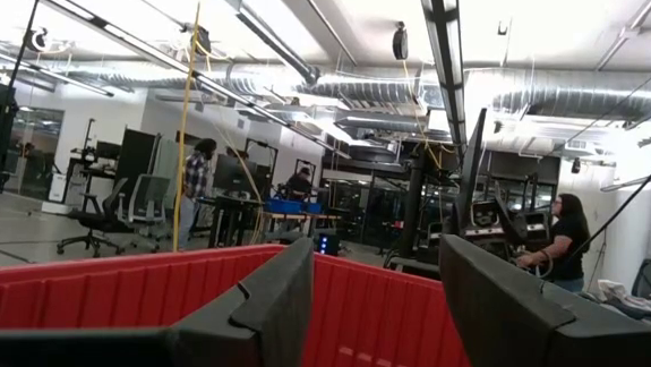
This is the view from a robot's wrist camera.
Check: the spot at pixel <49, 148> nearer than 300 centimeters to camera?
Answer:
no
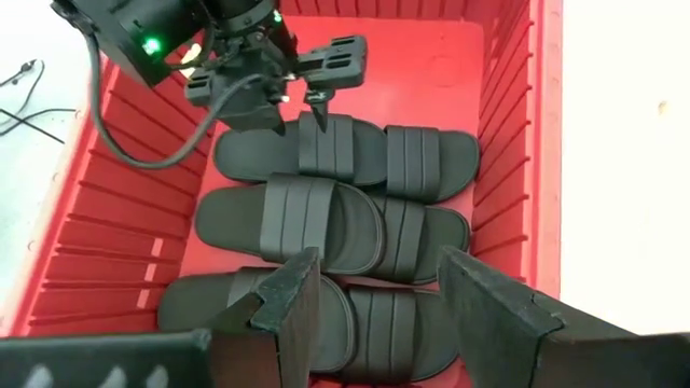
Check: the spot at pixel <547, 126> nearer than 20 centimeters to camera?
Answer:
no
